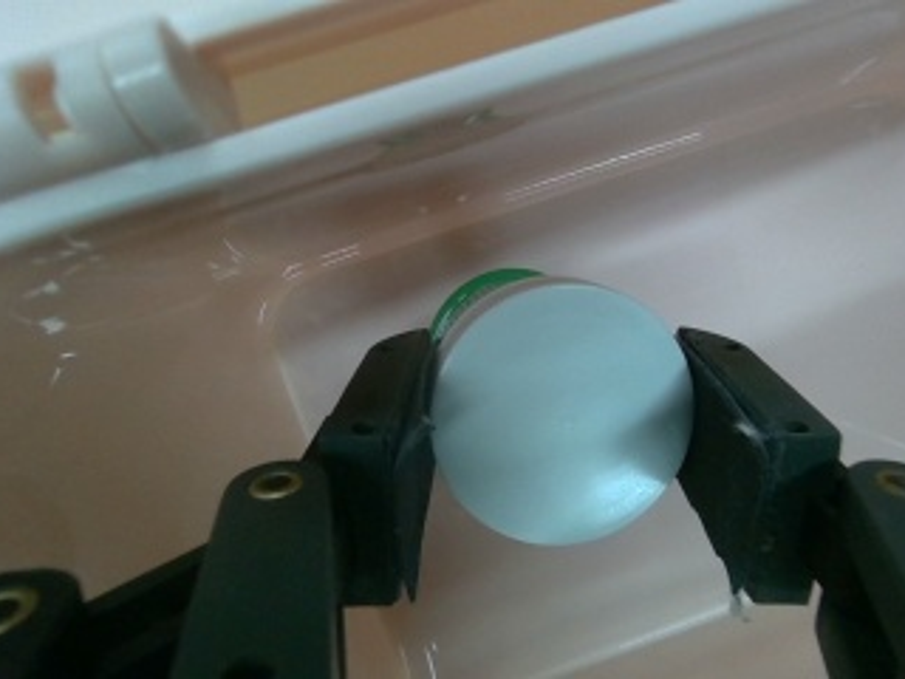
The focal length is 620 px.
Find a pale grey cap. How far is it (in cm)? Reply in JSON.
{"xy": [561, 425], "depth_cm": 9.0}
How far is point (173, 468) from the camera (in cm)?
16.8
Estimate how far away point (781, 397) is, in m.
0.081
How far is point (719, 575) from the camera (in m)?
0.197
